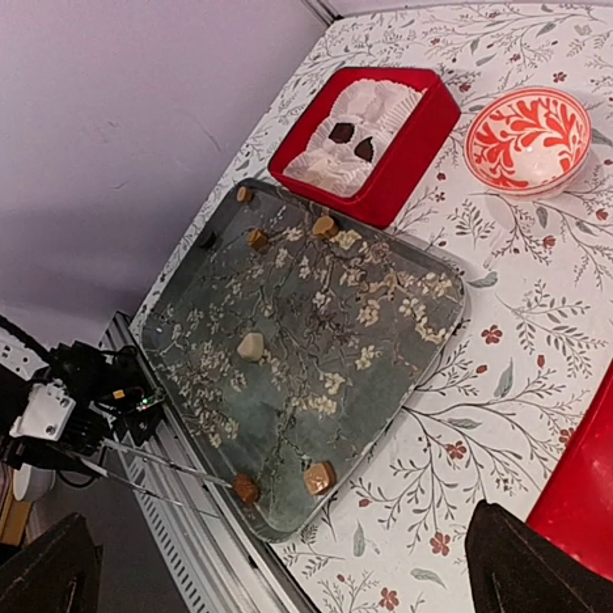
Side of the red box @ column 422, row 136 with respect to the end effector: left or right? Right.
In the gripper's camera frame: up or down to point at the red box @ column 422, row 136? Up.
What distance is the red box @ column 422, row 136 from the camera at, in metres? 0.421 meters.
